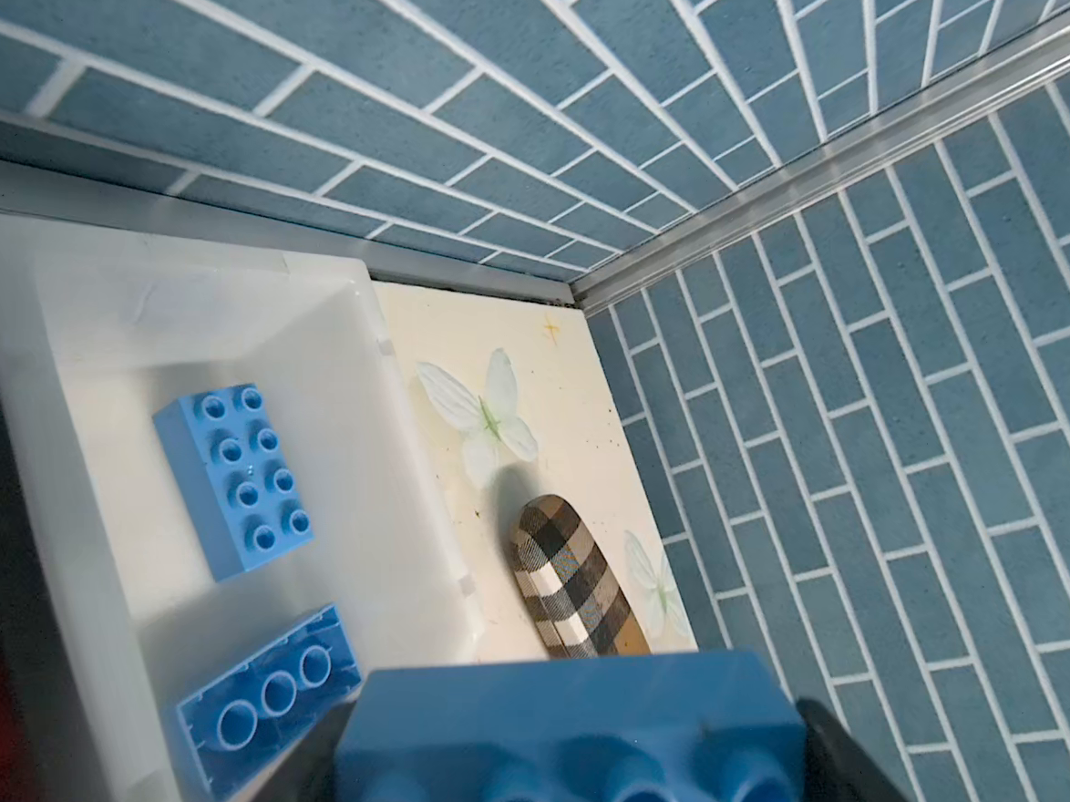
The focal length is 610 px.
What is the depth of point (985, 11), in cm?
41.6
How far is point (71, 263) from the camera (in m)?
0.151
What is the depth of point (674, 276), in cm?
63.4
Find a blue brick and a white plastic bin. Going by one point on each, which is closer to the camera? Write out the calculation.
Blue brick: at (213, 427), depth: about 22.5 cm
White plastic bin: at (128, 294), depth: about 17.3 cm
Depths: 17.3 < 22.5
Closer: white plastic bin
